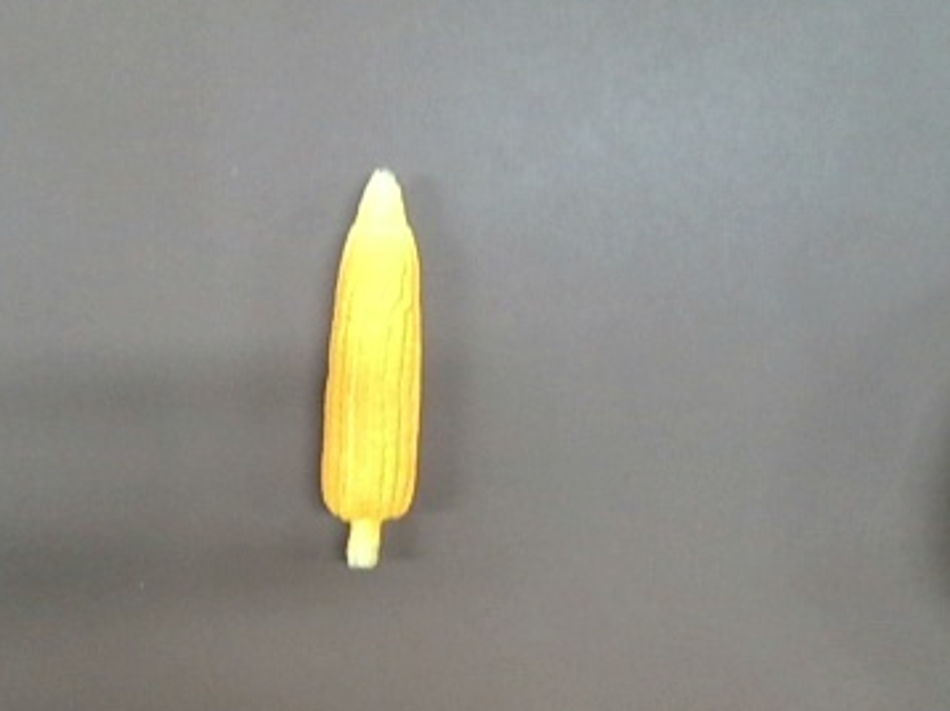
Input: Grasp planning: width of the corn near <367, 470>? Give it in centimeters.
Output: 4.6cm
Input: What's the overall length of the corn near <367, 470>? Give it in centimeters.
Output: 20.8cm
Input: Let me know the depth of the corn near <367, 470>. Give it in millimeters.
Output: 533mm
